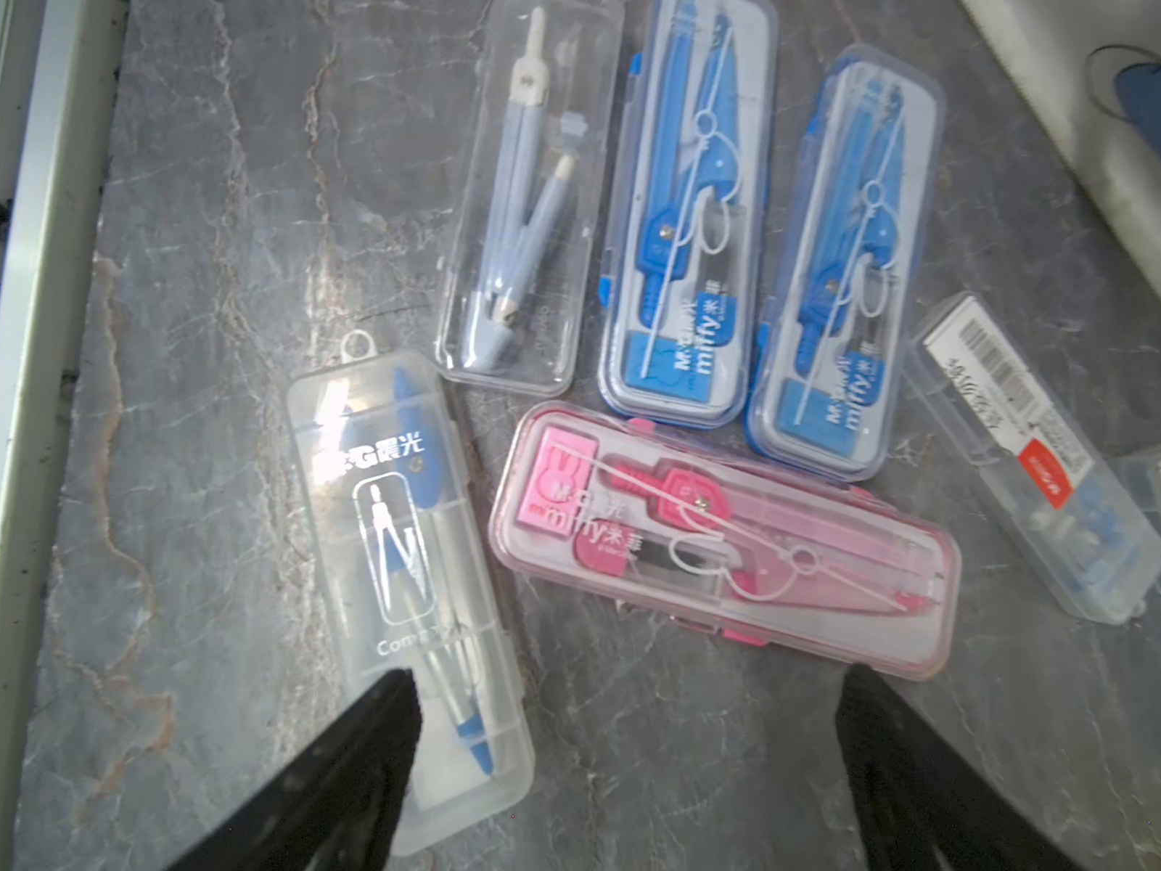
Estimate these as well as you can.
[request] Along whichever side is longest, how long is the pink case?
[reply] 0.159 meters
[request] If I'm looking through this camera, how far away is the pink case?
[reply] 0.159 meters
